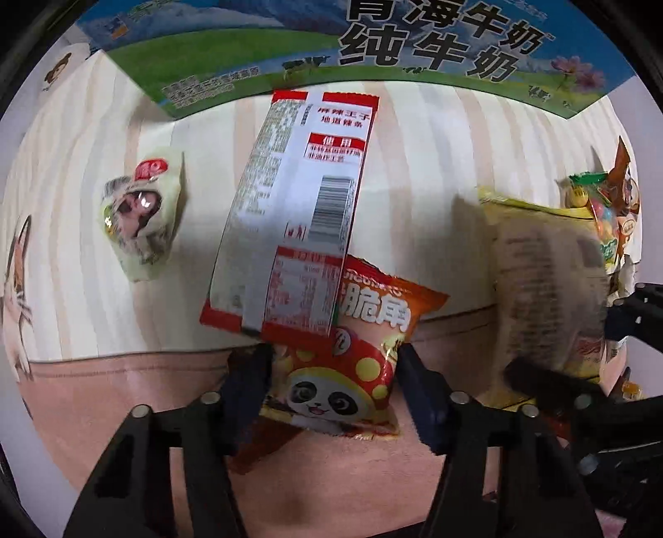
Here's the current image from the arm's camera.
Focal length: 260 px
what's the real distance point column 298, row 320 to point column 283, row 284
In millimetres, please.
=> 17 mm
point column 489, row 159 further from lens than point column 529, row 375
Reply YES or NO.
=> YES
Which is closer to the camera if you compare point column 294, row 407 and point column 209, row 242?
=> point column 294, row 407
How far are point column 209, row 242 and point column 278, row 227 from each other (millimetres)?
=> 45 mm
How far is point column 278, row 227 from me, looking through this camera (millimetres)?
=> 115 mm
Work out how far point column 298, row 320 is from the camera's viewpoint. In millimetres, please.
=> 112 mm
